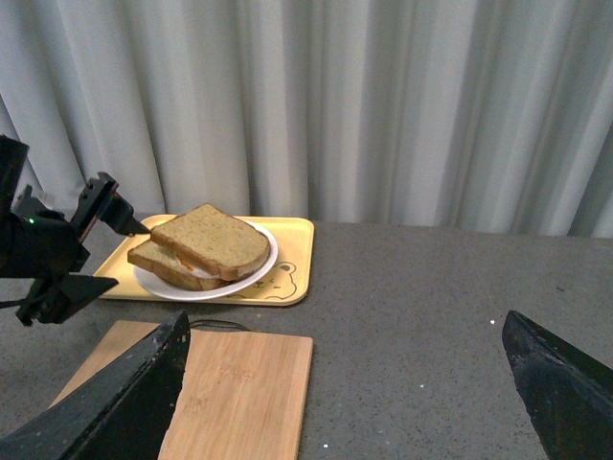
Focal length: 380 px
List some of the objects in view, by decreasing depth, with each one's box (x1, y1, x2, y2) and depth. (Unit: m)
- yellow tray: [94, 215, 314, 307], 0.548 m
- white plate: [133, 221, 279, 302], 0.508 m
- sandwich: [127, 203, 270, 290], 0.501 m
- wooden cutting board: [53, 321, 313, 460], 0.365 m

